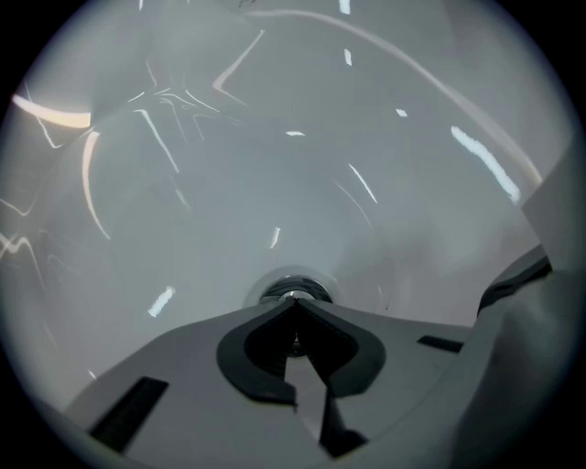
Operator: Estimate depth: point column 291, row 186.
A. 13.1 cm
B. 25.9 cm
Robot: A.
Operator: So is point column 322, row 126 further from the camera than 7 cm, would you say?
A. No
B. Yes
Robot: B.
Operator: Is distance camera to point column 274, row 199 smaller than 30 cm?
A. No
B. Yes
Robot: B.
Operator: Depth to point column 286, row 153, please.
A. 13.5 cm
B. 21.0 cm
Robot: A.
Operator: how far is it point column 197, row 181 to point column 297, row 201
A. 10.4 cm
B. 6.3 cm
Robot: A.
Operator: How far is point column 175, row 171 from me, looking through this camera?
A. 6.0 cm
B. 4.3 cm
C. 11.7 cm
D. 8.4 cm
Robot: C.
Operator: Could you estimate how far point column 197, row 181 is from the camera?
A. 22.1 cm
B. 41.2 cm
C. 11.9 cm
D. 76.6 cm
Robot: C.
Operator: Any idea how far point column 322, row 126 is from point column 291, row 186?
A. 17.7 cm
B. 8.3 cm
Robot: B.
